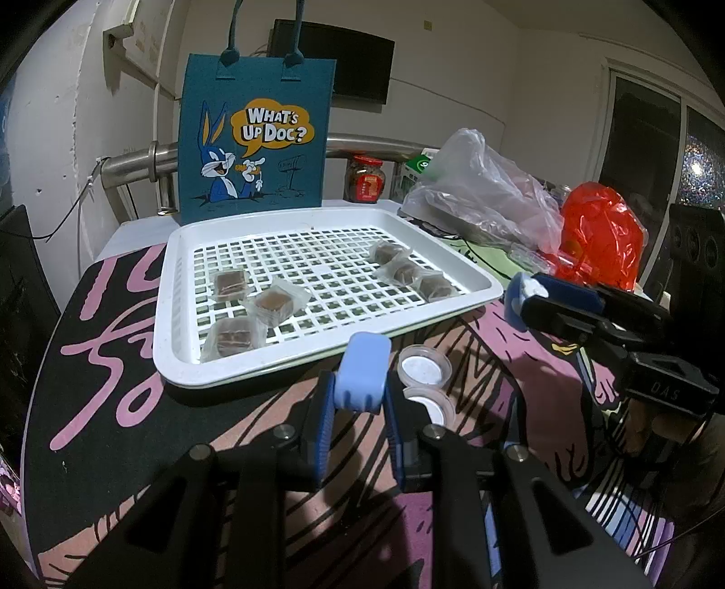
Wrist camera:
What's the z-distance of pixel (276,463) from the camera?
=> The camera is 6.5 cm from pixel (276,463).
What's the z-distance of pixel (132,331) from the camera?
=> The camera is 18.5 cm from pixel (132,331).
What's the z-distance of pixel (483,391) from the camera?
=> The camera is 19.5 cm from pixel (483,391).
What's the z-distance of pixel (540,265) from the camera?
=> The camera is 38.2 cm from pixel (540,265).
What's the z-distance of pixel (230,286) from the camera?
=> The camera is 21.8 cm from pixel (230,286).
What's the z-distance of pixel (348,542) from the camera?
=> The camera is 10.2 cm from pixel (348,542).
